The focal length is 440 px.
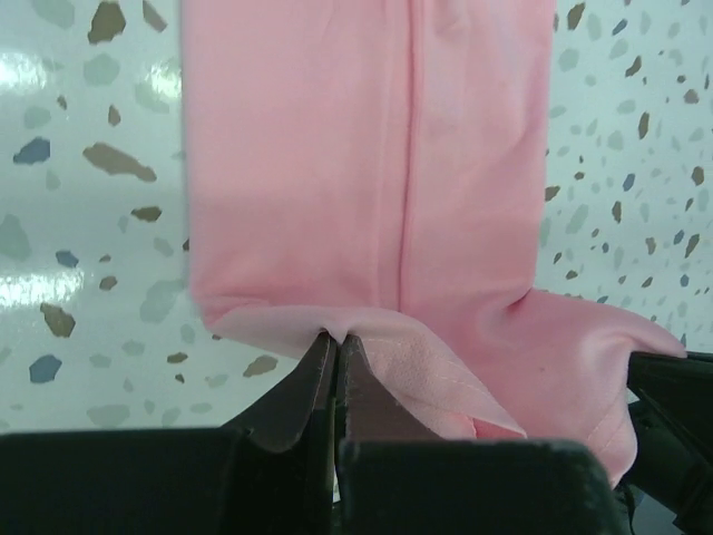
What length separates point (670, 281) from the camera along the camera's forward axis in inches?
16.43

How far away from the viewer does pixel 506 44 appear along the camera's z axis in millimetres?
276

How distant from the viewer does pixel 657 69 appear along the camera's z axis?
341 mm

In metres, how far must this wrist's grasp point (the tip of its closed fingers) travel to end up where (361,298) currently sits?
0.124

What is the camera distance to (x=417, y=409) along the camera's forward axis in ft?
0.508

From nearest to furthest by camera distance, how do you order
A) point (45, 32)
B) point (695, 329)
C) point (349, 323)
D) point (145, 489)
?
point (145, 489), point (349, 323), point (45, 32), point (695, 329)

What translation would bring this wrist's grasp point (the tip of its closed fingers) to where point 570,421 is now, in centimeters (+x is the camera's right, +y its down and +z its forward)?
(9.9, 4.2, 4.0)

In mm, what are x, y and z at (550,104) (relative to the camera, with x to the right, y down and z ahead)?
(132, -118, 304)

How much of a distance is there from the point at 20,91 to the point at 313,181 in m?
0.135

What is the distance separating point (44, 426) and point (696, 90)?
1.723 feet

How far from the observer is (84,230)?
204 mm

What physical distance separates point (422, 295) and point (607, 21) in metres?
0.239

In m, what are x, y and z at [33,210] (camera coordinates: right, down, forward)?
(-0.149, -0.028, 0.194)

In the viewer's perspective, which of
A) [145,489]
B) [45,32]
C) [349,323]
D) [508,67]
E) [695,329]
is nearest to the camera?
[145,489]

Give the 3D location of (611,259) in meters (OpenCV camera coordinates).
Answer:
(0.213, -0.010, 0.372)

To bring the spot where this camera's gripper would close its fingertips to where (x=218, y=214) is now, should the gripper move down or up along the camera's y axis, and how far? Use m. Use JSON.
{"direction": "up", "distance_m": 0.054}

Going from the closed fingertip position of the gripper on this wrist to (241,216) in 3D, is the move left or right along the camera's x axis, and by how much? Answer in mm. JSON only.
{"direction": "left", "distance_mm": 57}

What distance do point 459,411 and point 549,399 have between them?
7.0 centimetres

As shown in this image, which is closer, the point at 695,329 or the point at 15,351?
the point at 15,351

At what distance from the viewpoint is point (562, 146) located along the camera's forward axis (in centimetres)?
31.8

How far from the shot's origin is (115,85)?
0.196 m

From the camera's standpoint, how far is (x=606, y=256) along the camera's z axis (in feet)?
1.211

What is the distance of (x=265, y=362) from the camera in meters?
0.260

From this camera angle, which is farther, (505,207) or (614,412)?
(505,207)

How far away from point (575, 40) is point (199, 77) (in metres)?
0.254

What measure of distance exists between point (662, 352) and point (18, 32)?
1.010 feet

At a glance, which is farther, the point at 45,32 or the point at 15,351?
the point at 15,351
